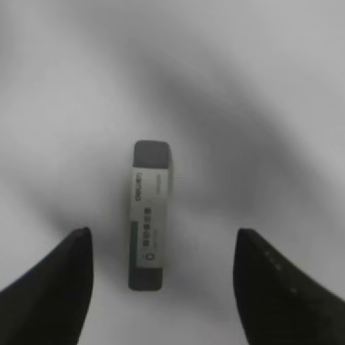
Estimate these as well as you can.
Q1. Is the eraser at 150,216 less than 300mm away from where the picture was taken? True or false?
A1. true

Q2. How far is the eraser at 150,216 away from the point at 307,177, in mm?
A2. 77mm

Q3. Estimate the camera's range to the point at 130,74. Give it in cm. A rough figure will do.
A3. 16cm

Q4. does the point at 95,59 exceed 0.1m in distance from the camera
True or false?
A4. true

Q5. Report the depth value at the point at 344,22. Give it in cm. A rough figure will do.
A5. 16cm

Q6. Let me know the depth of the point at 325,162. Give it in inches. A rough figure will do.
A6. 7in

